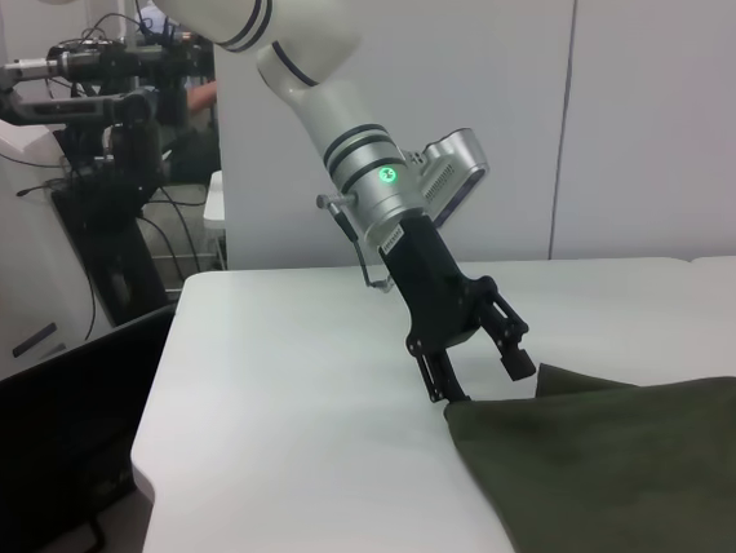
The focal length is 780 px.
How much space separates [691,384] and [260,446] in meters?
0.320

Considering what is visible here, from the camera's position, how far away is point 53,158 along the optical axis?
1.935 m

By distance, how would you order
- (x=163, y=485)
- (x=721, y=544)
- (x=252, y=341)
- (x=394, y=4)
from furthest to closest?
(x=394, y=4) > (x=252, y=341) > (x=163, y=485) > (x=721, y=544)

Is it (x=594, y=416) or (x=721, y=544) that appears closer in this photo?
(x=721, y=544)

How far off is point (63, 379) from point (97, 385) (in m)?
0.040

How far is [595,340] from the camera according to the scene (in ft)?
2.382

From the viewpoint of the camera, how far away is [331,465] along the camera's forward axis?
0.528m

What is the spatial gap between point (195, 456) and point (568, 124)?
0.593m

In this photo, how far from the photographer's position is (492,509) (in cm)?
48.6

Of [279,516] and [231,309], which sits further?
[231,309]

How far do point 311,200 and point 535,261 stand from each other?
10.91 inches

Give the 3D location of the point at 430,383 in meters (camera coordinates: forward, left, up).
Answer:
(0.585, -0.047, -0.080)

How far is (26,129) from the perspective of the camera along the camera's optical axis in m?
1.923

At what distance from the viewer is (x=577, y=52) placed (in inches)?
34.73

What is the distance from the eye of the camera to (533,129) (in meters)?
0.912

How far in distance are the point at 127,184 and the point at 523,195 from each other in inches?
46.07

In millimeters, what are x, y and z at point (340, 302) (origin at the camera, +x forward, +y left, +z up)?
(815, 29, -28)

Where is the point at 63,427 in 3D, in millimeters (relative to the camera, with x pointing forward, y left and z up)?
(731, 284, -141)

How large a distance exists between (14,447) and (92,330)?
140.4cm

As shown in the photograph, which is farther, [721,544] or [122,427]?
[122,427]

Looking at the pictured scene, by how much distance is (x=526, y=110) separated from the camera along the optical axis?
0.903m

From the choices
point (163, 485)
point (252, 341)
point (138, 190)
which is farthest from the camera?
point (138, 190)

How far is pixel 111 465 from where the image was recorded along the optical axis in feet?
2.593
